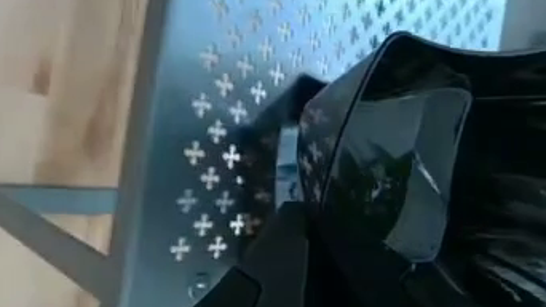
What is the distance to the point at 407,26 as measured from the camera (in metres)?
0.246

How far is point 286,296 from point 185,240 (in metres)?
0.112

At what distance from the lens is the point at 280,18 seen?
18.9 centimetres

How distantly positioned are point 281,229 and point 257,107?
10.2cm

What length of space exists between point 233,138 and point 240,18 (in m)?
0.041

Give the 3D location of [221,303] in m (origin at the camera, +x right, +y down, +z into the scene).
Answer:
(-0.007, 0.019, 0.066)

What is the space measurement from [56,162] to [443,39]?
223 millimetres

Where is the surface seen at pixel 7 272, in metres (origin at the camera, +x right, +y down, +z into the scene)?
(-0.146, 0.065, 0.285)

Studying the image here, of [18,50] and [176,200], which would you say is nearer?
[176,200]

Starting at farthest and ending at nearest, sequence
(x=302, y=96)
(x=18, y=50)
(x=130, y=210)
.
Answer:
(x=18, y=50) → (x=302, y=96) → (x=130, y=210)

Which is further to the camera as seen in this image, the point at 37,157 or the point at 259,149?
the point at 37,157

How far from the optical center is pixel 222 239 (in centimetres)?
18.6

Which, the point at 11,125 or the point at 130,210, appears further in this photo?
the point at 11,125

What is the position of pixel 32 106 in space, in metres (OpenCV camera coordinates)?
(-0.131, -0.026, 0.280)

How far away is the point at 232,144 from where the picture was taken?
0.182 meters

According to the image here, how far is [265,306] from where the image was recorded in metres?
0.065

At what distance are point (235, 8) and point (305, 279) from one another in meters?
0.121

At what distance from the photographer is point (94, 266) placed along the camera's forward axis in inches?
6.95

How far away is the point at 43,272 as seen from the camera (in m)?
0.299

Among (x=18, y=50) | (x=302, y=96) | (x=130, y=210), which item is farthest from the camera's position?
(x=18, y=50)

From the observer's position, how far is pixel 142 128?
0.160 meters

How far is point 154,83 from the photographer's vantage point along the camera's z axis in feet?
0.520

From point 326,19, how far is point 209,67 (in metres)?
0.061
